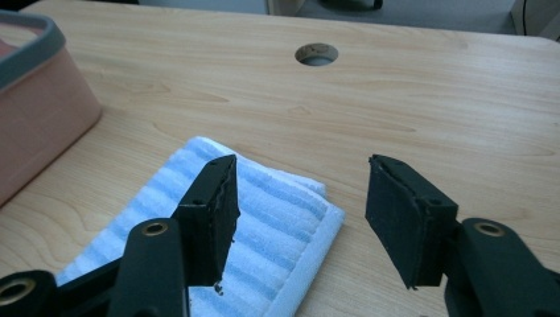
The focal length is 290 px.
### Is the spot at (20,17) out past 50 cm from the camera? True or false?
false

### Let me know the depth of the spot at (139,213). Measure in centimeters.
18.4

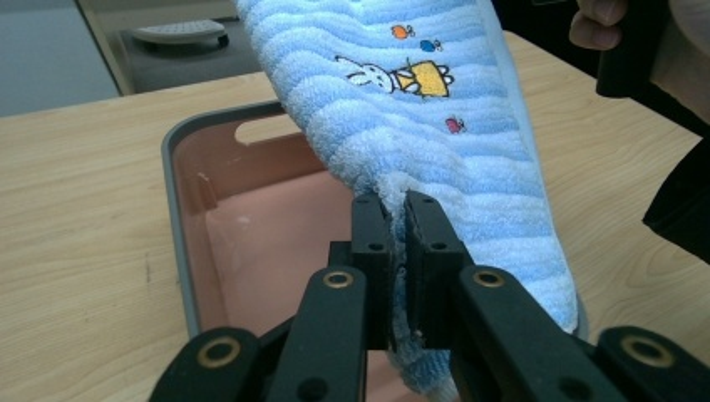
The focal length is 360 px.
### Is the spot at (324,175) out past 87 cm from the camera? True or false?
false

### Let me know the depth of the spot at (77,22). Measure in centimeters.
108.8

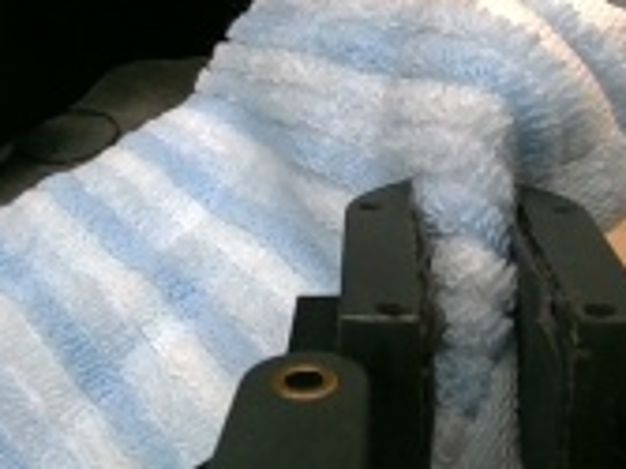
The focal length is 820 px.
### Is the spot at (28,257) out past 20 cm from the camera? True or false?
false

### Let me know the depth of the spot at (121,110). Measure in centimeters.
146.4

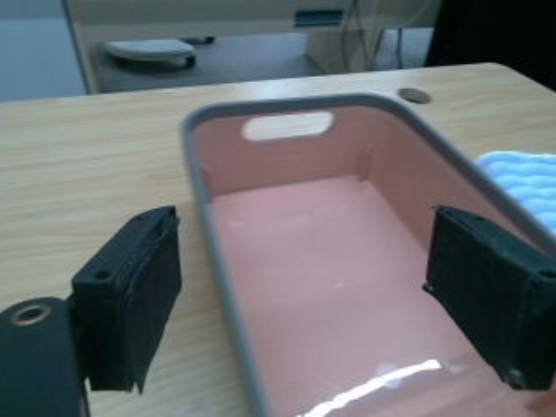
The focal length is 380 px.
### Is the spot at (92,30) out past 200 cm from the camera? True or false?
false

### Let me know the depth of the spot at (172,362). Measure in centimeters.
23.3

